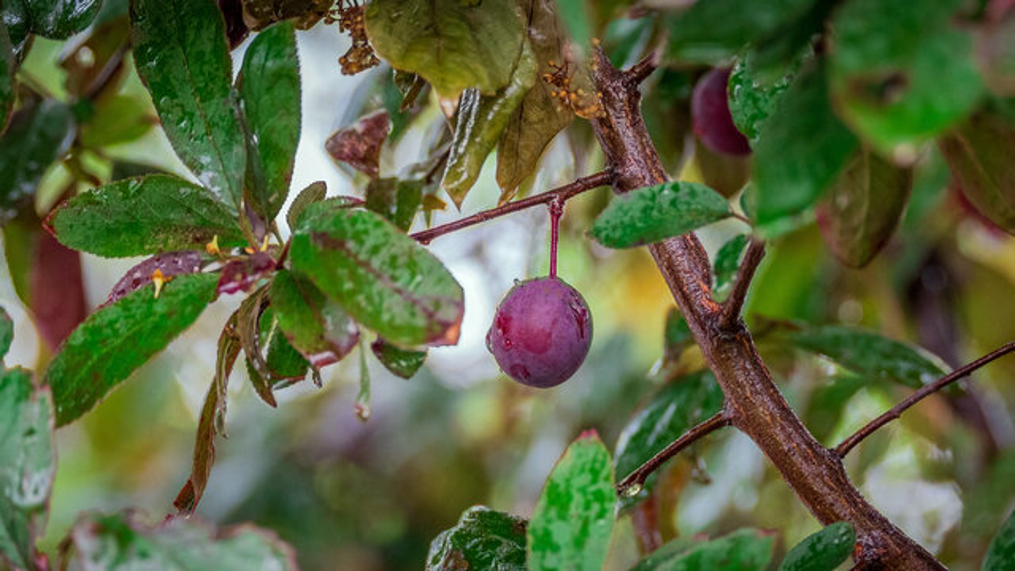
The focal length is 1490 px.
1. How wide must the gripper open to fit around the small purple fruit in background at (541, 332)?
0.9 inches
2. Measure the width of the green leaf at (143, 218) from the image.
0.7 inches
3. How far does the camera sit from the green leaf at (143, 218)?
13.1 inches
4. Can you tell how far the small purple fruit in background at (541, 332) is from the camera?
14.2 inches
